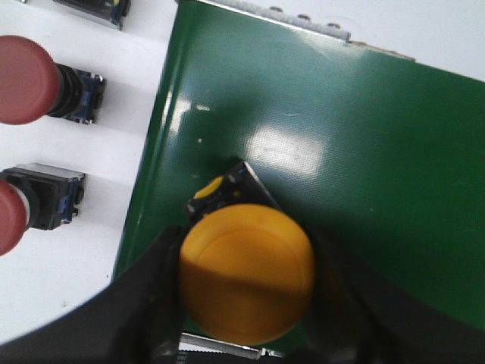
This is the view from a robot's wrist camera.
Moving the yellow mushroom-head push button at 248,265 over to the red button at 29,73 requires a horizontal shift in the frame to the left.
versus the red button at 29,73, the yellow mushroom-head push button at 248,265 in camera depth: closer
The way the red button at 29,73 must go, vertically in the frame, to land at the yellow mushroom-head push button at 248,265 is down.
